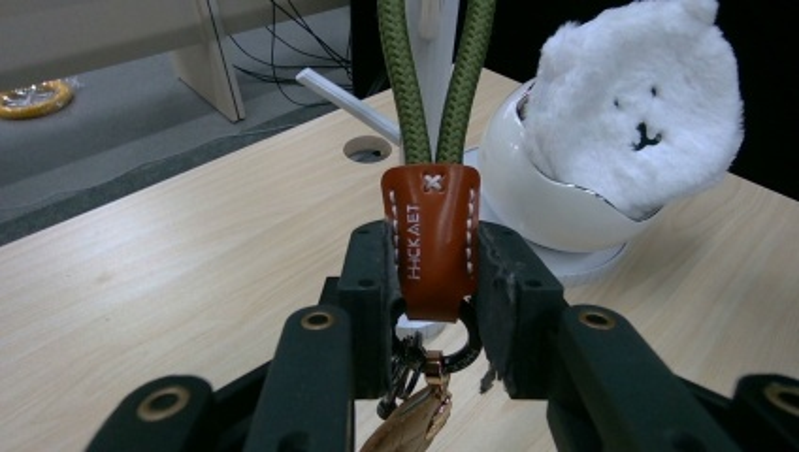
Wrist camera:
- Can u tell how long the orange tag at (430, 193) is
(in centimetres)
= 3.6
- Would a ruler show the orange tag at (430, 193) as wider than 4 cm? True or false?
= false
